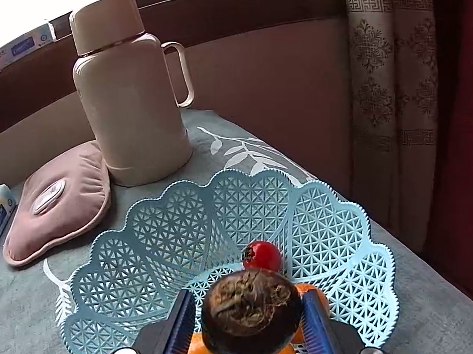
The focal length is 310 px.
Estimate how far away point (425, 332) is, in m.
0.173
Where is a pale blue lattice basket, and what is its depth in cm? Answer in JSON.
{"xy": [159, 254], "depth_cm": 25.5}
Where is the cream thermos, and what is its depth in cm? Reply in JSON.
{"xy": [129, 93], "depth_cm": 32.2}
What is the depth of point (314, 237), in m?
0.235
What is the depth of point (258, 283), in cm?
11.3
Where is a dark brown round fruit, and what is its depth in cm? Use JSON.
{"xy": [249, 316], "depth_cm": 10.6}
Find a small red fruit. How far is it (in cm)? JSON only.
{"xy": [262, 255], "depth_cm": 23.0}
